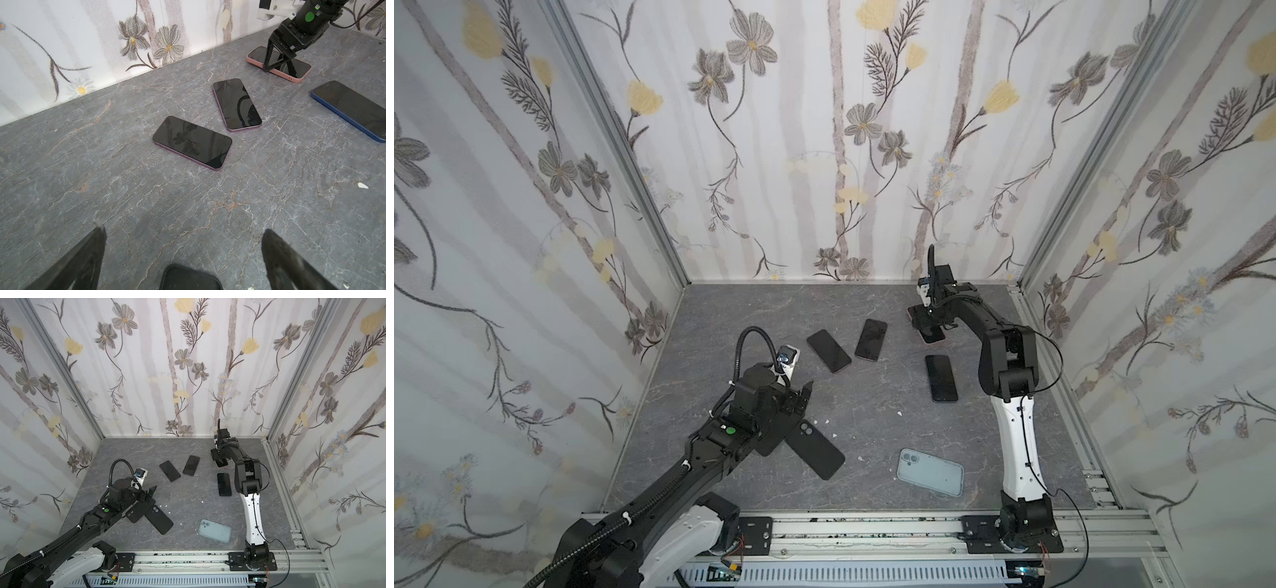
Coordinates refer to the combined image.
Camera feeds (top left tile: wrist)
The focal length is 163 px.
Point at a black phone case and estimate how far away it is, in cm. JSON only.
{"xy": [190, 278], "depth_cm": 20.1}
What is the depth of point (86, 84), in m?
0.47
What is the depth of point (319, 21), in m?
0.30
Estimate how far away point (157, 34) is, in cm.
47.1
